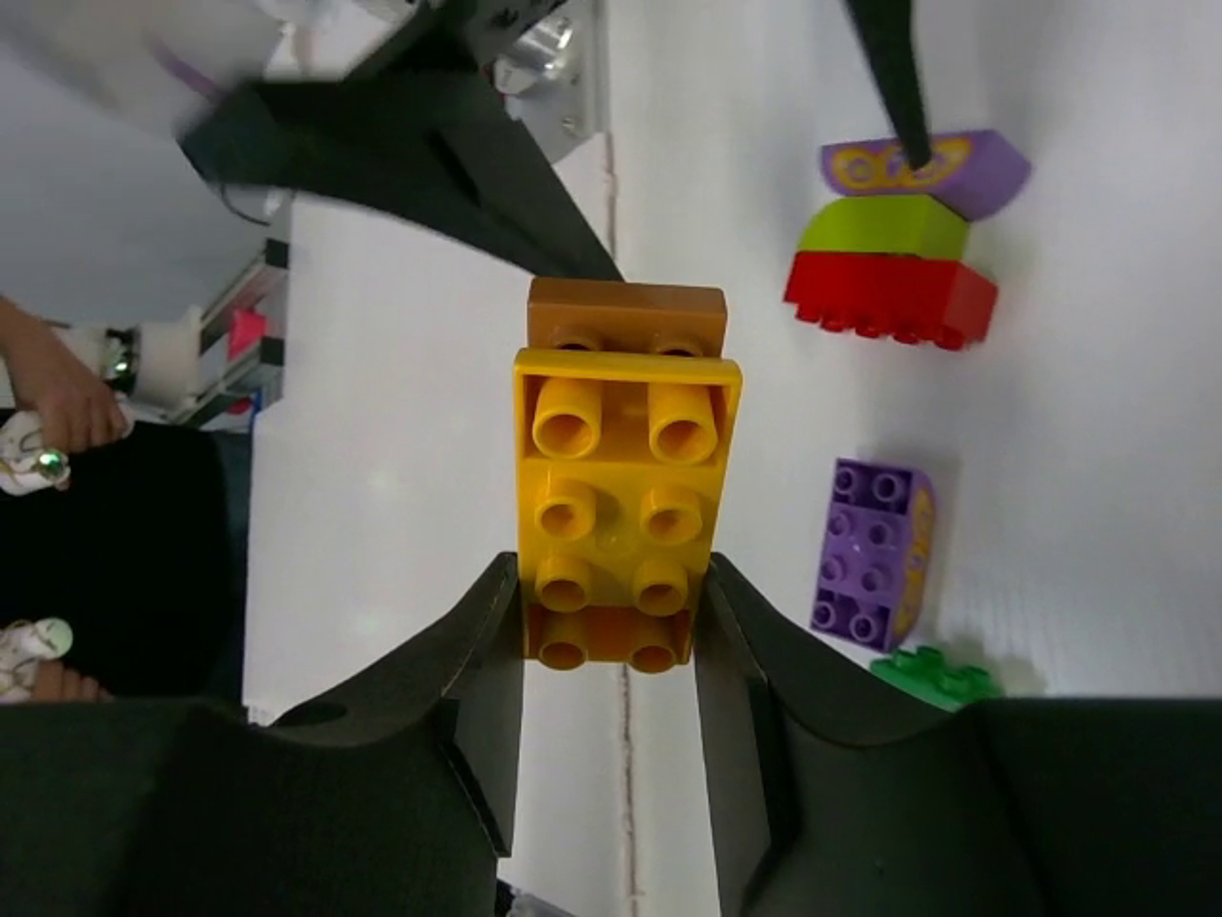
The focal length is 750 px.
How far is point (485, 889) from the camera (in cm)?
9.4
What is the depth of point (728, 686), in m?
0.102
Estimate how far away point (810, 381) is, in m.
0.302
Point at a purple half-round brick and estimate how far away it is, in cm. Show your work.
Position in the image: (978, 172)
Edges: (833, 187), (1029, 171)
Size in pixels = sqrt((1029 - 833)^2 + (187 - 171)^2) = 197 px
Real size ≈ 6.2 cm
Distance from the camera = focal length * real size / size in pixels = 750 * 6.2 / 197 = 23.6 cm
